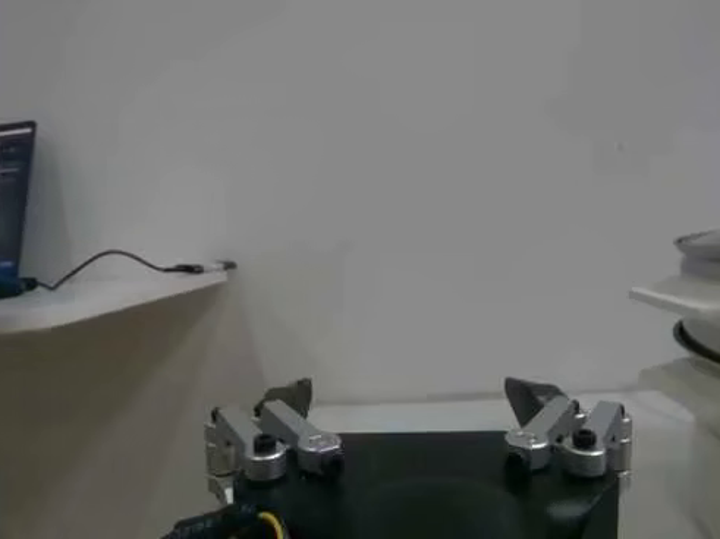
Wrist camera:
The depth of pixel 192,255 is 72.4 cm.
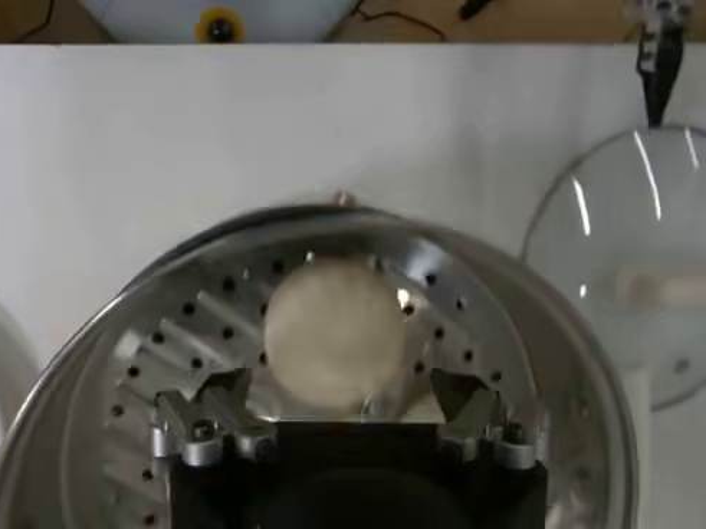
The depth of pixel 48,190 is 35.2 cm.
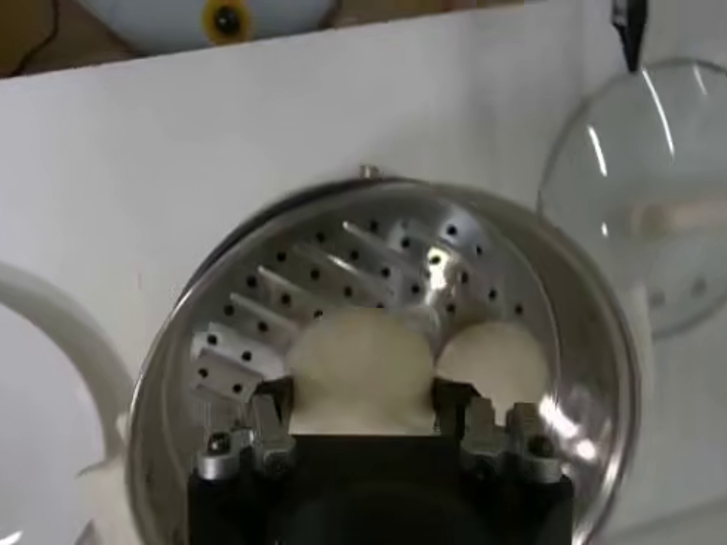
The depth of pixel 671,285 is 54.5 cm.
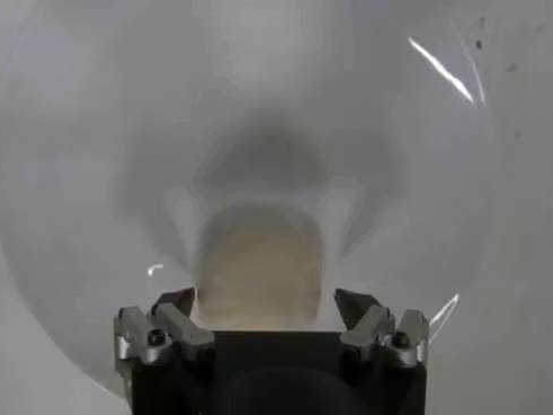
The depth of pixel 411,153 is 26.8 cm.
